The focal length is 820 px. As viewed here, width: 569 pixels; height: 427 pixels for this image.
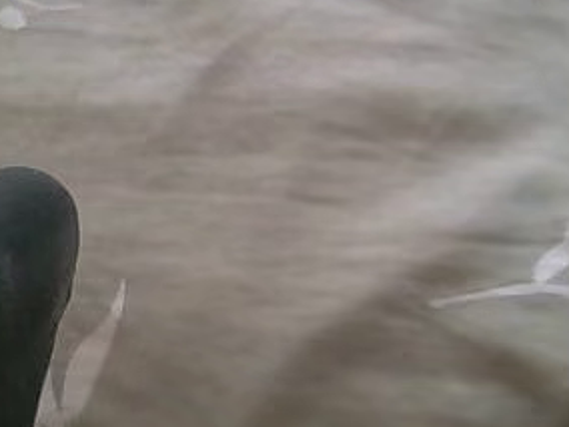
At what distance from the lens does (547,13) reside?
0.937 feet

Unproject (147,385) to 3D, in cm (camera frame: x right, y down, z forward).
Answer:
(-4.3, 5.4, 25.3)

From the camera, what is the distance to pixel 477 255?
0.257 metres

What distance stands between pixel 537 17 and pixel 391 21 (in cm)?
5.3

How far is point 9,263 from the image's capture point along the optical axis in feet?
0.255

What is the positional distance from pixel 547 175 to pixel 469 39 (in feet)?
0.183

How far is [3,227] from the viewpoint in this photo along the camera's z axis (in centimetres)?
8.3

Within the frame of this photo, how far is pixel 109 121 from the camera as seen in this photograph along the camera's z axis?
0.882 feet

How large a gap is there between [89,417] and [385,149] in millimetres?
128

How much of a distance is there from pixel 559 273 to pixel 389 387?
65mm

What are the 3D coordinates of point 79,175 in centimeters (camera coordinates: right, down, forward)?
(-6.8, -1.3, 26.3)

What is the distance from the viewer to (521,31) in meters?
0.283

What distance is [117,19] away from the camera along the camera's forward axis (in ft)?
0.920

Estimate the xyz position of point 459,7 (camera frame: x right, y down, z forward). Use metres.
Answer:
(0.062, -0.074, 0.286)

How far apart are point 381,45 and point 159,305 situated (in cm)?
11.8

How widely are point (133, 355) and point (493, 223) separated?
122mm

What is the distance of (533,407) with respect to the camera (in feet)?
0.818

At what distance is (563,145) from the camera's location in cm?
26.9
